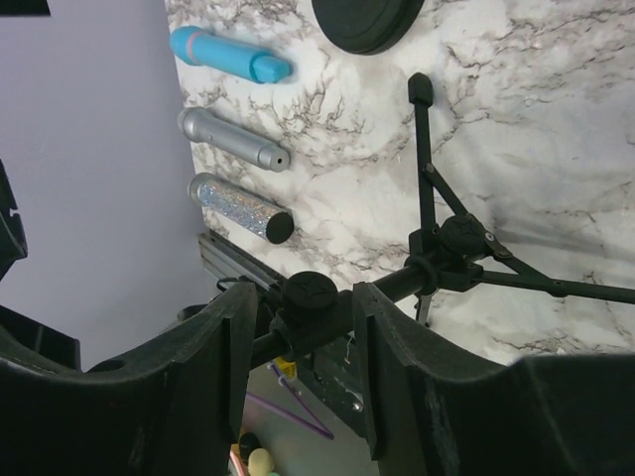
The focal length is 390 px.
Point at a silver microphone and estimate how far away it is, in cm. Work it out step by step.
Location: (230, 139)
Endpoints: (228, 153), (238, 127)
Size in the image = √((238 − 228)² + (153 − 127)²) = 28 px
Physical size ≈ 3.3 cm
Depth = focal length × physical size / size in the image = 390 × 3.3 / 28 = 46.0 cm
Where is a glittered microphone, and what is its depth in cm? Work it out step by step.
Location: (239, 206)
Endpoints: (235, 221), (248, 194)
Size in the image = √((248 − 235)² + (221 − 194)²) = 30 px
Physical size ≈ 3.8 cm
Depth = focal length × physical size / size in the image = 390 × 3.8 / 30 = 49.4 cm
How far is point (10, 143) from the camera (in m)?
0.560
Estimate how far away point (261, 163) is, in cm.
41.2
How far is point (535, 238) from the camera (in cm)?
22.3
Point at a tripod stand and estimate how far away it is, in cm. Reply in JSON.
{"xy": [460, 243], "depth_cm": 20.5}
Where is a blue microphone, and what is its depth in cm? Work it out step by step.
Location: (223, 52)
Endpoints: (226, 72), (236, 40)
Size in the image = √((236 − 226)² + (72 − 40)²) = 34 px
Physical size ≈ 3.4 cm
Depth = focal length × physical size / size in the image = 390 × 3.4 / 34 = 39.0 cm
